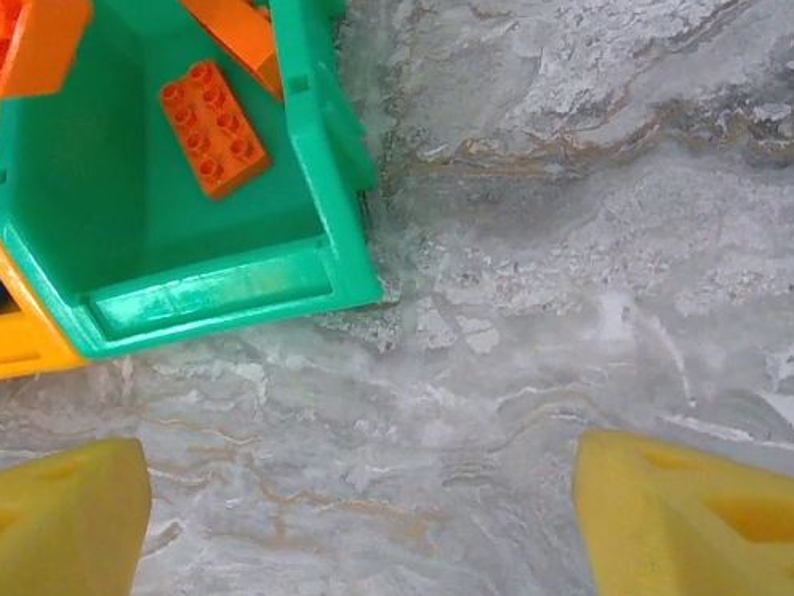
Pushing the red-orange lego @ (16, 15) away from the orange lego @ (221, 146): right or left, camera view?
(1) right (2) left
2
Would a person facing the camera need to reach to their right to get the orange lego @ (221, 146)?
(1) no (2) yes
2
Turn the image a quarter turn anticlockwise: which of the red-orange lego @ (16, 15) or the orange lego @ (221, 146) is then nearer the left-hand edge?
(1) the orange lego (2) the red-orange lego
2
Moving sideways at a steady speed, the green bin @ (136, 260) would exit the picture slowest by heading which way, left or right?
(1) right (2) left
1
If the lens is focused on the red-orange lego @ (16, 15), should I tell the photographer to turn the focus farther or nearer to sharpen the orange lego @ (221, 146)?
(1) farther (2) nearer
1
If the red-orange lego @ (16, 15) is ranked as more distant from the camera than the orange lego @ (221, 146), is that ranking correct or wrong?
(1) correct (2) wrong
2
